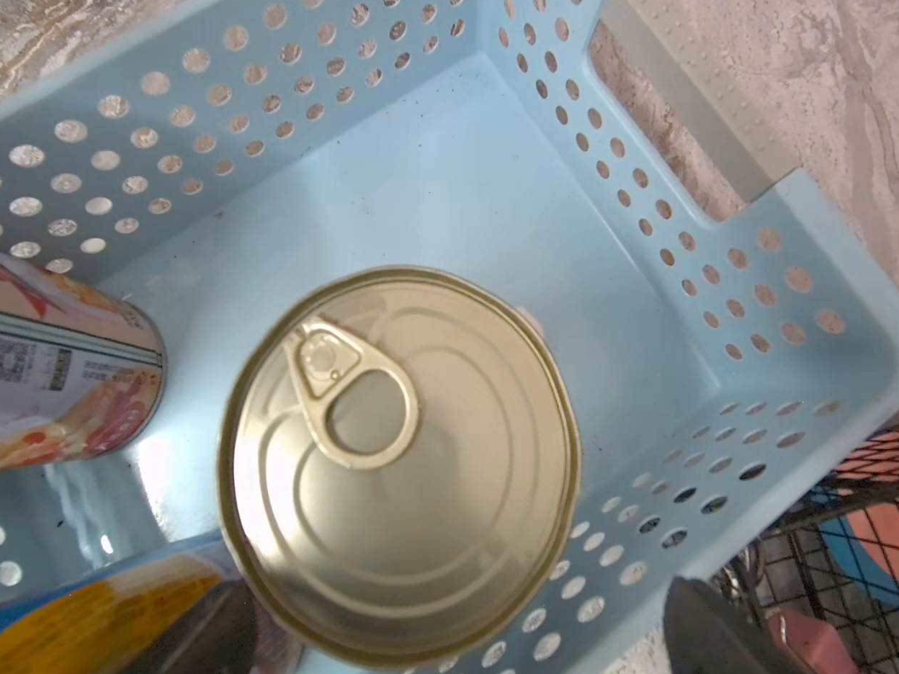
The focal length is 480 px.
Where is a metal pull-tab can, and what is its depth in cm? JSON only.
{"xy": [398, 451], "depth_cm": 9.9}
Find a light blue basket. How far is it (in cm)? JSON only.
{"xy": [734, 337], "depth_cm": 19.5}
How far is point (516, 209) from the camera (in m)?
0.230
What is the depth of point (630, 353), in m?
0.217
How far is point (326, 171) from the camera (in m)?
0.232
